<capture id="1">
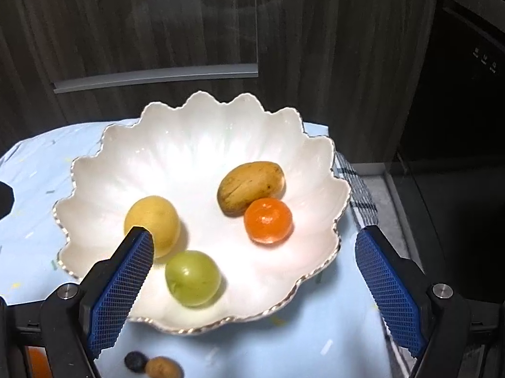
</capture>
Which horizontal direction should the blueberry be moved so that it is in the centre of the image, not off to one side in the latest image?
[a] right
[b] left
a
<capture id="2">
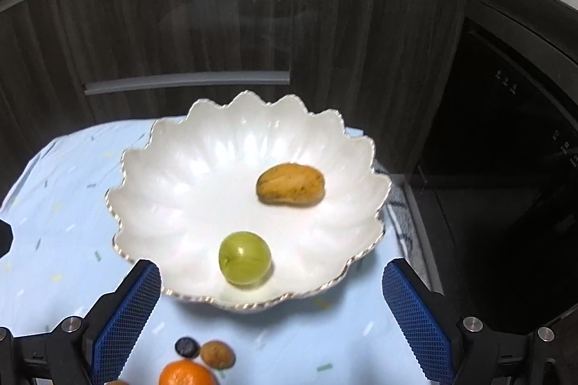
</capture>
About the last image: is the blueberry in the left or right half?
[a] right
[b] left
b
